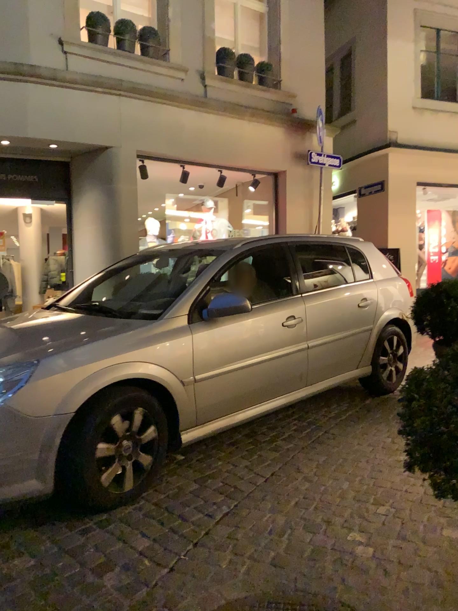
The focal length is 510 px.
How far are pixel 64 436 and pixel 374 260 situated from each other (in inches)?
135

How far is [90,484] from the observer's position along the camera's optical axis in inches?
98.3

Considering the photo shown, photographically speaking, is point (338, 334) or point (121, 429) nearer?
point (121, 429)

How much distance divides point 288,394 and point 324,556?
1.53 m

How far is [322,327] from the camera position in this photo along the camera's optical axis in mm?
3822

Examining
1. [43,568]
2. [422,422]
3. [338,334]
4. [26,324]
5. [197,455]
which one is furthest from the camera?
[338,334]

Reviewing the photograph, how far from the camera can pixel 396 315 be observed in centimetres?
442

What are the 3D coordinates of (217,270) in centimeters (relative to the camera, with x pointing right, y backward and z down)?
(-7, -324, -19)

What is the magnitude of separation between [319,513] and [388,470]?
66 centimetres

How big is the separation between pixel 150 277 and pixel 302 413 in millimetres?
1644

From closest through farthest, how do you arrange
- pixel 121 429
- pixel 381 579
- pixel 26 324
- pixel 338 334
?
1. pixel 381 579
2. pixel 121 429
3. pixel 26 324
4. pixel 338 334

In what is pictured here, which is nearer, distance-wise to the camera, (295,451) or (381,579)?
(381,579)

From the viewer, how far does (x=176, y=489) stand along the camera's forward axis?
2.78m

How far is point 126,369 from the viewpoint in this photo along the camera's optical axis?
8.63 feet

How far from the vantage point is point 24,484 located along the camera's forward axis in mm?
2344

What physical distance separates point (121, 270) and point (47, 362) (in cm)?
158

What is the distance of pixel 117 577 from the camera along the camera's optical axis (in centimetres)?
203

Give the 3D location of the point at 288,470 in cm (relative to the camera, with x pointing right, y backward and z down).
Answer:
(36, -300, 101)

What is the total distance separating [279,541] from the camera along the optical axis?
2.24 meters

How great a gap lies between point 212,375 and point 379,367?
6.68 feet

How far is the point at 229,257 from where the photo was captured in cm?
335

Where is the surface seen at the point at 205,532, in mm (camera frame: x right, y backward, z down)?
(-106, -2340, 1079)
